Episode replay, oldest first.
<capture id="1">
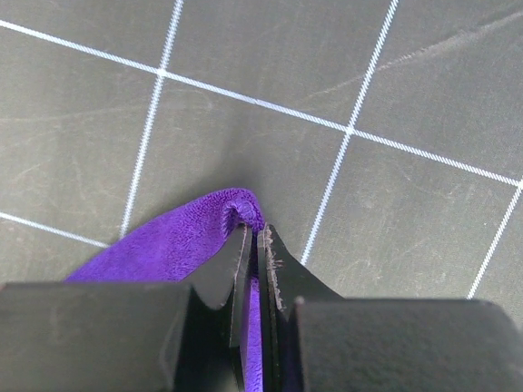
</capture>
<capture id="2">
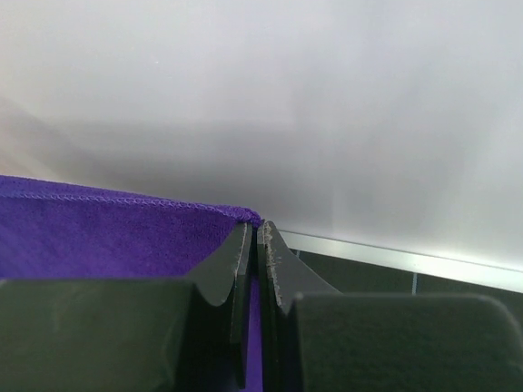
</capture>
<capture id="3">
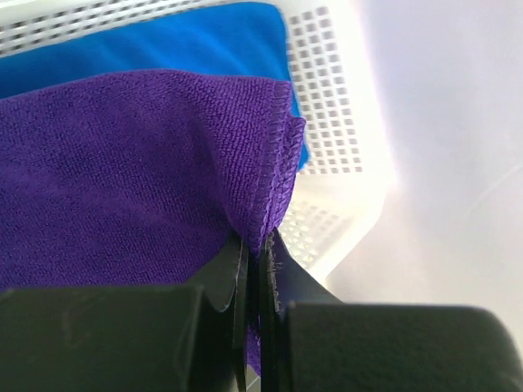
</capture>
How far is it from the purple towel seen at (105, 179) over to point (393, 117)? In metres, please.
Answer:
0.268 metres.
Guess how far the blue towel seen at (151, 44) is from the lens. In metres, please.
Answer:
0.239 metres.
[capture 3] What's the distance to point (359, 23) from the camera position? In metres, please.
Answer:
0.303 metres.
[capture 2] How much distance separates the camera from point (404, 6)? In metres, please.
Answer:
0.126 metres.
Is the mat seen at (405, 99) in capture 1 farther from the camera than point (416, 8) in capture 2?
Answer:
Yes.
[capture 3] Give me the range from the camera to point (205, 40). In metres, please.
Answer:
0.268 metres.
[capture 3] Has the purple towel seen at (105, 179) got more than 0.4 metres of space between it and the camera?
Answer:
No.
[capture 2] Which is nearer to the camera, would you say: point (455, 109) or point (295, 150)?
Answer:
Point (455, 109).
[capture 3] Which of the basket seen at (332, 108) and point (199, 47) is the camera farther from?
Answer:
The basket seen at (332, 108).
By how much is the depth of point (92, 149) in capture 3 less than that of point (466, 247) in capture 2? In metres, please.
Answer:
0.132 metres.
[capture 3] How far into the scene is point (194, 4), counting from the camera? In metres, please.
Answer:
0.260 metres.
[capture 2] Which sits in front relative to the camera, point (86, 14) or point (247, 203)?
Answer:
Point (86, 14).
